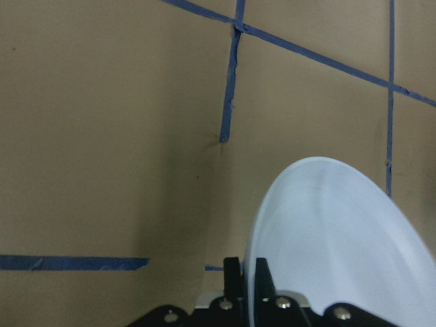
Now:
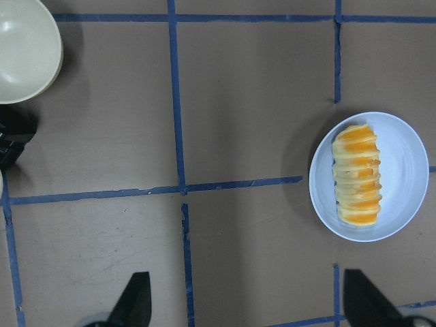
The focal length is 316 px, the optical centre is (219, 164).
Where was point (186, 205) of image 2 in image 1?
out of view
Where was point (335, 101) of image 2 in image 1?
[221, 139]
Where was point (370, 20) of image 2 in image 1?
[278, 44]
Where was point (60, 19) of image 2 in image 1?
out of view
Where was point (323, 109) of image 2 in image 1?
[202, 146]
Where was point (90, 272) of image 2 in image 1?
out of view
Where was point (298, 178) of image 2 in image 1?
[141, 259]
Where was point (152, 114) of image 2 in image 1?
out of view
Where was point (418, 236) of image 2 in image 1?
out of view
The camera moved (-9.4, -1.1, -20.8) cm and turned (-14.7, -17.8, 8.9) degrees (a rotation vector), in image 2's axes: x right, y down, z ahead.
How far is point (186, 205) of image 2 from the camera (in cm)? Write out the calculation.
Match in image 1: out of view, so can't triangulate
Depth by eye: about 46.7 cm
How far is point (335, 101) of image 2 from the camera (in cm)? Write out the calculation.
Match in image 1: (221, 139)
Lens distortion: small
Without the rotation = (221, 139) rotated by (14.7, 17.8, -8.9) degrees = (315, 42)
Shift in y = 42 - 101 = -59 px
Pixels from centre = 42 - 164 = -122 px
Depth = (focal length * move down - pixels from centre * move ahead) / shift = (316 * (-1.1) - (-122) * (-20.8)) / (-59) = (-347.6 - 2537.6) / (-59) = -2885.2 / (-59) = 48.9 cm
